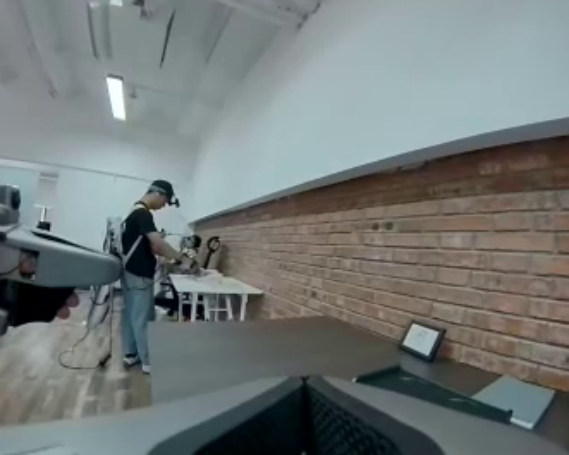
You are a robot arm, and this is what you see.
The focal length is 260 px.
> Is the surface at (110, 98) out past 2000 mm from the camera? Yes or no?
yes
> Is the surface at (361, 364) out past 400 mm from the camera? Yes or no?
yes
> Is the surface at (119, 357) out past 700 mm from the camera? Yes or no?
yes
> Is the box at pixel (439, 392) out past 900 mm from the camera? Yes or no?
no
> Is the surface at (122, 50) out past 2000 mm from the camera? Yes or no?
yes
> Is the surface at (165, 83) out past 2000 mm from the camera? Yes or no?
yes
